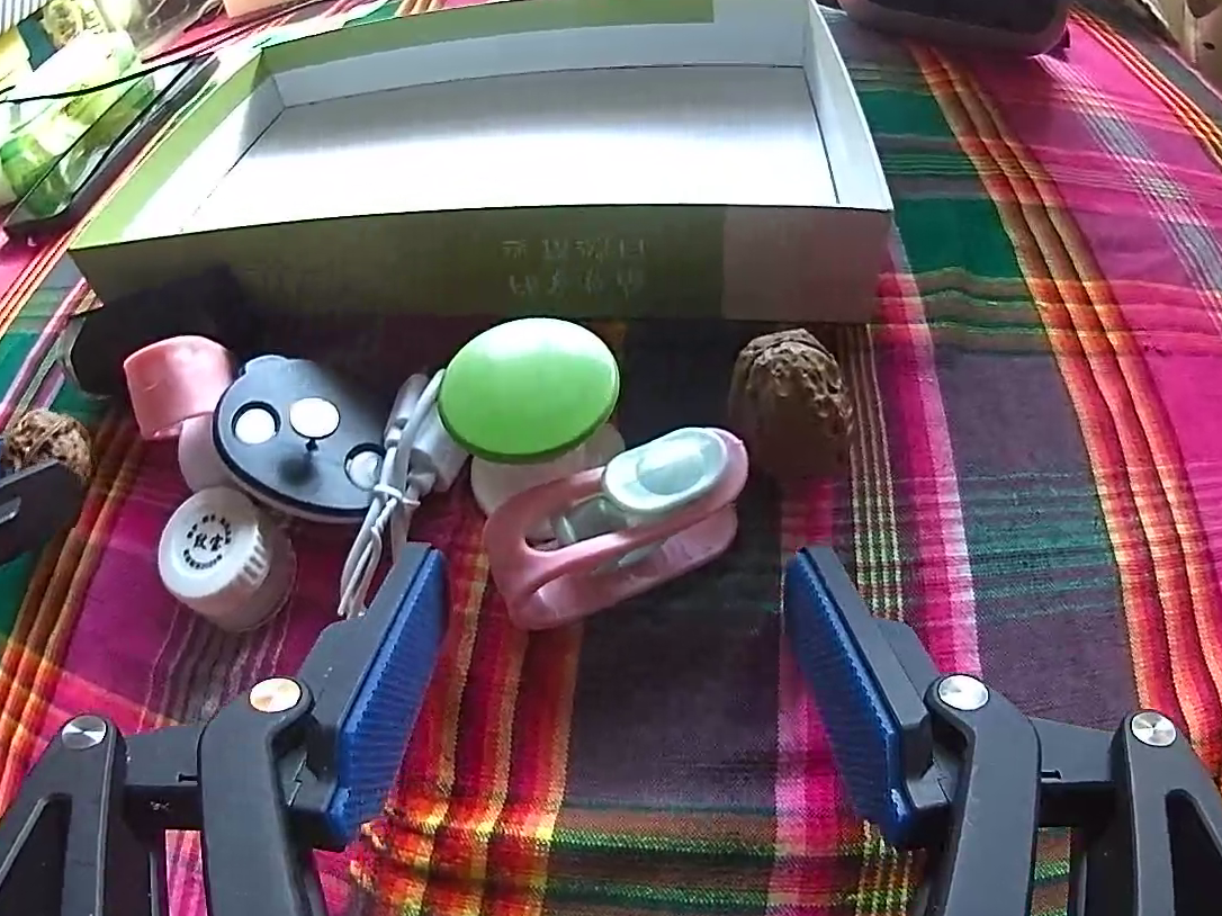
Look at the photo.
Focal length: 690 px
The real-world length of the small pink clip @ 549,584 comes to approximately 1.9 inches.
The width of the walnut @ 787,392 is 0.9 inches.
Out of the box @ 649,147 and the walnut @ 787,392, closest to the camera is the walnut.
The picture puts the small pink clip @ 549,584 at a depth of 4.6 inches.
